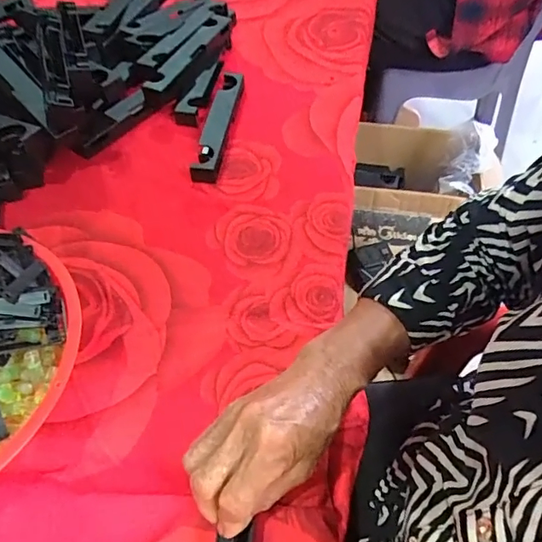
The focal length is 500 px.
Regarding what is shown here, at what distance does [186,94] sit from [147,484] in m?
0.493

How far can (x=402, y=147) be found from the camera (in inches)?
45.05

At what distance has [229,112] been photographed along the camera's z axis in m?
0.660

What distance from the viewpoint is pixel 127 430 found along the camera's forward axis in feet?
1.330

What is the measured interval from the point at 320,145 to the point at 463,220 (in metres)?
0.290

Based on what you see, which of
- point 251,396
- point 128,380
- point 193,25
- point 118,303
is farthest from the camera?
point 193,25

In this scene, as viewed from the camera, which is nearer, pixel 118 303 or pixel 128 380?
pixel 128 380

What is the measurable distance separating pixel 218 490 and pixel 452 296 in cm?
22.5

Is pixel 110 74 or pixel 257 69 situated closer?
pixel 110 74

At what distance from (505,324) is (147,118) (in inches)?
21.41

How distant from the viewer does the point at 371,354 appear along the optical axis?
0.357 metres

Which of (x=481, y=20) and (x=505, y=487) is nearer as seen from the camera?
(x=505, y=487)

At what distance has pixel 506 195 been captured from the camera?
1.207ft

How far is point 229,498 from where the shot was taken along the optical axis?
293mm

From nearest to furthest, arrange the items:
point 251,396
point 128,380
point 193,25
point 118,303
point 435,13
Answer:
point 251,396, point 128,380, point 118,303, point 193,25, point 435,13

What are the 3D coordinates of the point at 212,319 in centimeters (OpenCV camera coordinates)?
(-5.6, 4.6, 47.8)

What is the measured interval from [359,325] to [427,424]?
135mm

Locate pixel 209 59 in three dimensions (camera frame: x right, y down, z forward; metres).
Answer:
(-0.088, -0.300, 0.709)

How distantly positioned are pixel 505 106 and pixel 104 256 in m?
0.984

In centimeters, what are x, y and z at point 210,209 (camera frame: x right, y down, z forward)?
(-7.0, -7.1, 57.1)

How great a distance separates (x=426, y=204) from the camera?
1004 mm

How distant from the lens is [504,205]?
1.197ft

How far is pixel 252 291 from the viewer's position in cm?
50.5
